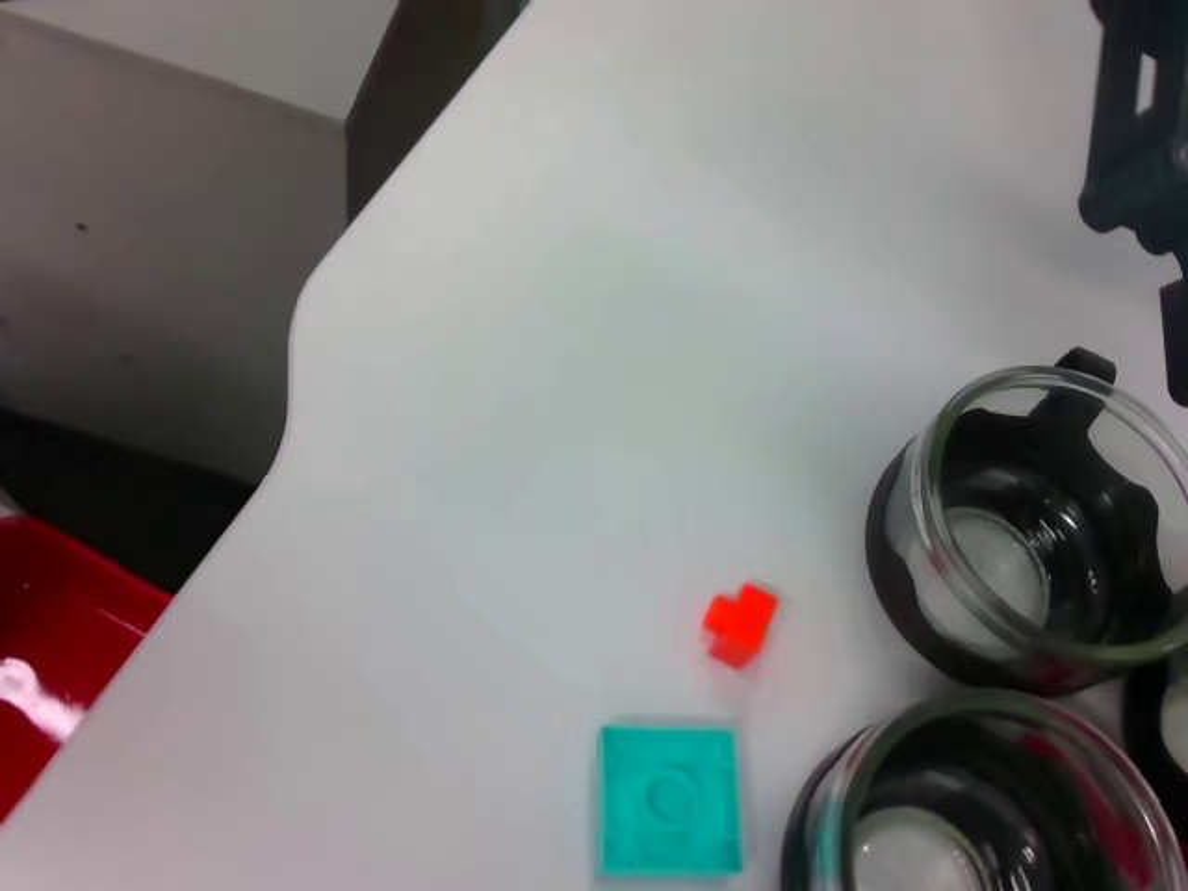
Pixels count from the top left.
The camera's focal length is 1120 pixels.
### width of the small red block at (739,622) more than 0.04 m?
No

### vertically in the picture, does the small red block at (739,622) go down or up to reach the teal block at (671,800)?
Down

